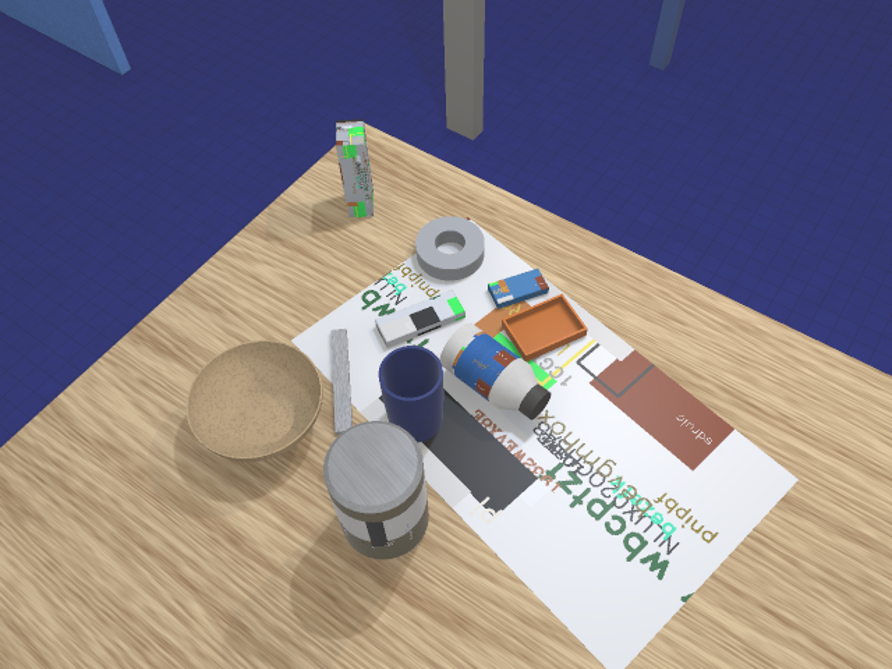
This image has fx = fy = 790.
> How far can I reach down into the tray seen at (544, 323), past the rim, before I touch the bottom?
about 1.0 cm
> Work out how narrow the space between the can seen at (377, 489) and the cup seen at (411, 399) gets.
about 3.4 cm
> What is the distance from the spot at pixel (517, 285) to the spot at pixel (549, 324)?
about 5.3 cm
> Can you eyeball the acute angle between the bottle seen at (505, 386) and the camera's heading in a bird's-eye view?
about 46°
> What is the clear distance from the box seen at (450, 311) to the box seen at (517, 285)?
about 3.4 cm
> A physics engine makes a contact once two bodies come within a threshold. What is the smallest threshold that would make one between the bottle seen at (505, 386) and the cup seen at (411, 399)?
about 2.3 cm
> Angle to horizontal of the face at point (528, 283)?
about 0°
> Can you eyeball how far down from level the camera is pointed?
about 56°
